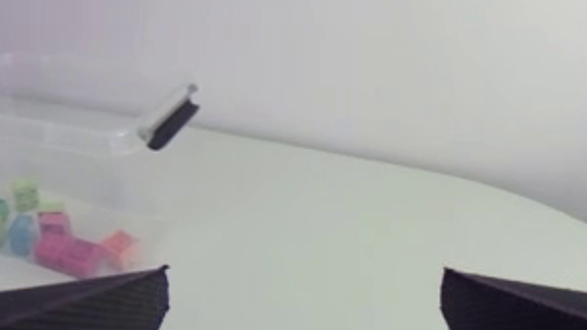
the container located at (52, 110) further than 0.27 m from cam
yes
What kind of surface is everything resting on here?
Things are resting on a smooth, plain, pale surface with a light wall behind it.
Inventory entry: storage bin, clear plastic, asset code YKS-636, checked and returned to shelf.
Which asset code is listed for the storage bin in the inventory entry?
The asset code listed is YKS-636.
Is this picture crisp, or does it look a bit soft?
It looks soft and somewhat blurry, with low detail.
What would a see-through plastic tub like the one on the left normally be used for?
Storing and carrying small items
